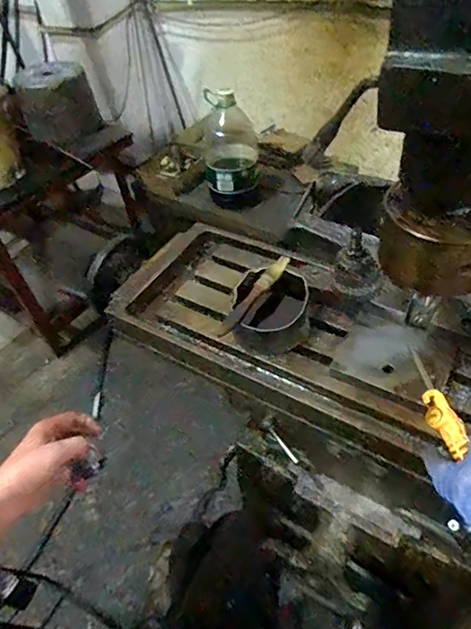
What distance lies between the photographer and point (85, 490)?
4.661 feet

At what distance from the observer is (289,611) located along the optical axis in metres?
0.641

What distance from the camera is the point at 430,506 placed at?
60.2 cm

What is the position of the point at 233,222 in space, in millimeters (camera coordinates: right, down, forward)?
(-3, -336, 1658)

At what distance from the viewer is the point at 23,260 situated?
218.9 cm

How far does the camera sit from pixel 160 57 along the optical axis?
2040mm

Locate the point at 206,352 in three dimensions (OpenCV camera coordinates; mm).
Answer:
(-39, 51, 640)

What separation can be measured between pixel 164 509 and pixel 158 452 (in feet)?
0.680

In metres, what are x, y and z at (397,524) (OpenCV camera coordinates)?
(0.216, 0.278, 0.614)

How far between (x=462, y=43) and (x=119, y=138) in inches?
66.55

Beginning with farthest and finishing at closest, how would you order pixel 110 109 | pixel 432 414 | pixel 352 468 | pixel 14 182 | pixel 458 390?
pixel 110 109 > pixel 14 182 > pixel 352 468 > pixel 458 390 > pixel 432 414

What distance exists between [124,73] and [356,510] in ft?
6.782

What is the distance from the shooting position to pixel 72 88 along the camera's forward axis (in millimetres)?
1553

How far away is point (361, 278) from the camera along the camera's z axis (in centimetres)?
58.4

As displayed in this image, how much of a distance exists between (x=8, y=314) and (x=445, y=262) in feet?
6.362

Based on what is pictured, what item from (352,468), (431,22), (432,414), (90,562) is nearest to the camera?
(431,22)

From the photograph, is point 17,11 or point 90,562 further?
point 17,11

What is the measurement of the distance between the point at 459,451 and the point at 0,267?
2220mm

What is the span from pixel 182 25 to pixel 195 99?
0.302 m

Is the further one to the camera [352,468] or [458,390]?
[352,468]

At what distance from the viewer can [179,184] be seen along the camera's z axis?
68.61 inches

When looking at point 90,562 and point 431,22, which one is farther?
point 90,562

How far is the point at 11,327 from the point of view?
197.0cm
